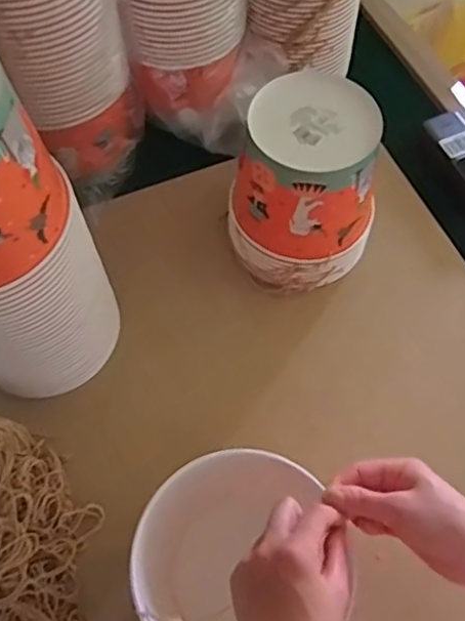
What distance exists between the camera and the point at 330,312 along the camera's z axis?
0.745 meters

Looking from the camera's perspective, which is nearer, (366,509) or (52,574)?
(366,509)

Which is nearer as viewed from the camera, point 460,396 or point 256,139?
point 256,139

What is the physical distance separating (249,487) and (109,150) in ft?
1.400

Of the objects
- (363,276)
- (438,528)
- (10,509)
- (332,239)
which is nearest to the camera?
(438,528)

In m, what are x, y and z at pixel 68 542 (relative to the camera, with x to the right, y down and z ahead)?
(-0.155, 0.217, 0.605)

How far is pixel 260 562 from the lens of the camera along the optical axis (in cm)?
43.1

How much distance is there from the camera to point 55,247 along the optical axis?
1.654ft

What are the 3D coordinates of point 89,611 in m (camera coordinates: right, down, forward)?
(-0.131, 0.273, 0.590)

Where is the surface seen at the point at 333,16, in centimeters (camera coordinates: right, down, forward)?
(12.6, -36.7, 75.7)

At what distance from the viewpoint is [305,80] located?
62.3cm

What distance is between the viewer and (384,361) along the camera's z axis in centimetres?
73.3

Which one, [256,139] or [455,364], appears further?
[455,364]

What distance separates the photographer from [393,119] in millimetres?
837

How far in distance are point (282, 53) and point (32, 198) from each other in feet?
1.584

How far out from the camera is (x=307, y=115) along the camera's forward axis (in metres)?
0.610

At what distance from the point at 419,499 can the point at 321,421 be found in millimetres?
283

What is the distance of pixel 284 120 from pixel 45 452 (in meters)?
0.409

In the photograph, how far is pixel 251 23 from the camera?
0.790 m

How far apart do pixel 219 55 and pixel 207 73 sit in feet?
0.099

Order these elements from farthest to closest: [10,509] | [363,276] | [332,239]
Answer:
1. [363,276]
2. [332,239]
3. [10,509]

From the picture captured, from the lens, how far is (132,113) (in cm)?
73.3

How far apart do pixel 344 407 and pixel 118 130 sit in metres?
0.425
